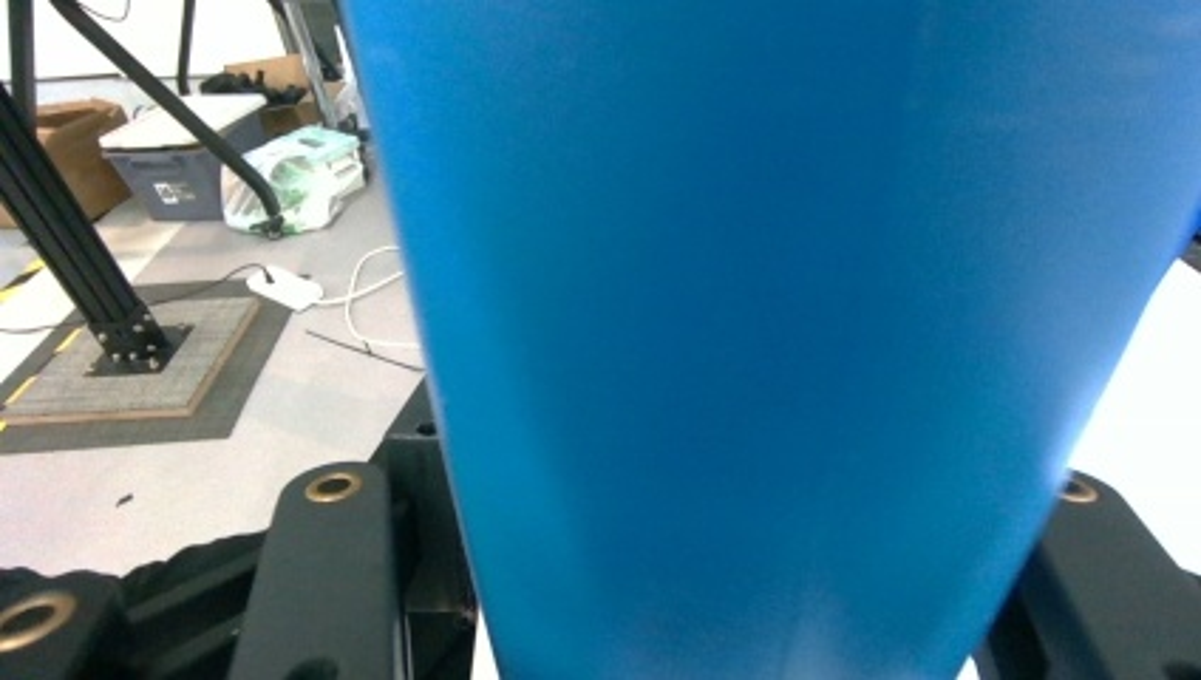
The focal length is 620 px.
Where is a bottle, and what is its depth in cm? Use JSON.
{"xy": [752, 284], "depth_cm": 4.3}
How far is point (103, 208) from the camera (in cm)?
244.9
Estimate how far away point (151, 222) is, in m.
2.250
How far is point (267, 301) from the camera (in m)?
1.784
